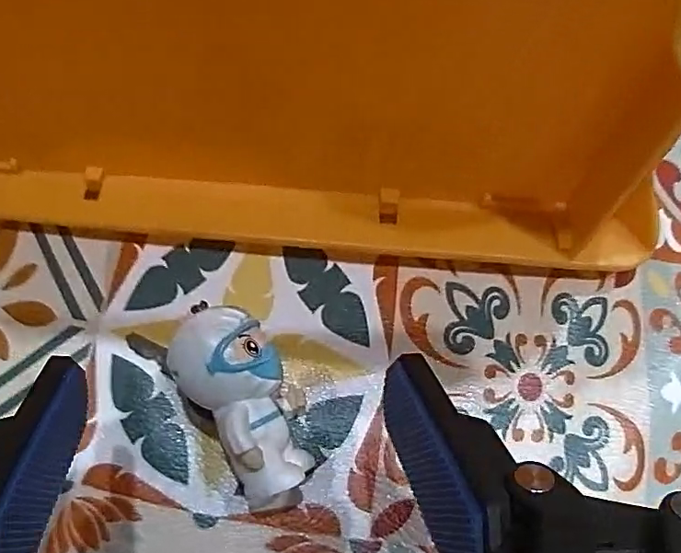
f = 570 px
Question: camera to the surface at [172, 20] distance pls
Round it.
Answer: approx. 10 centimeters

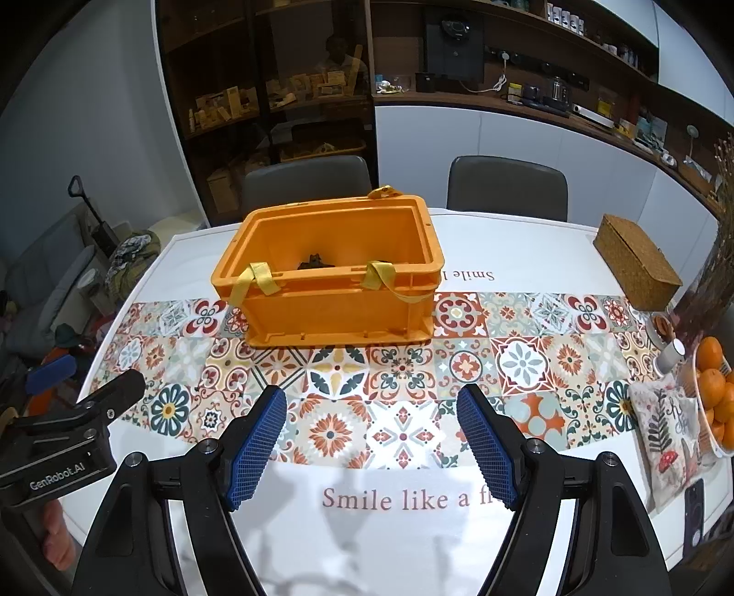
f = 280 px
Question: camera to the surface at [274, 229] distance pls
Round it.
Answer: approx. 45 centimeters

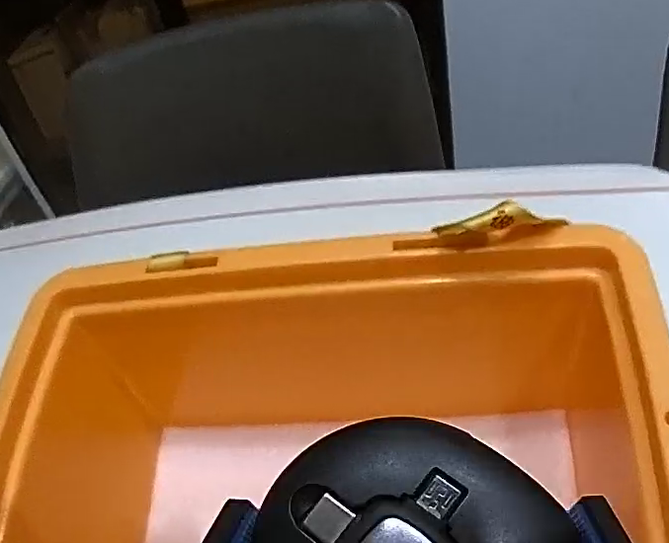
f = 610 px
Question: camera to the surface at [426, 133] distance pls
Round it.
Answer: approx. 57 centimeters

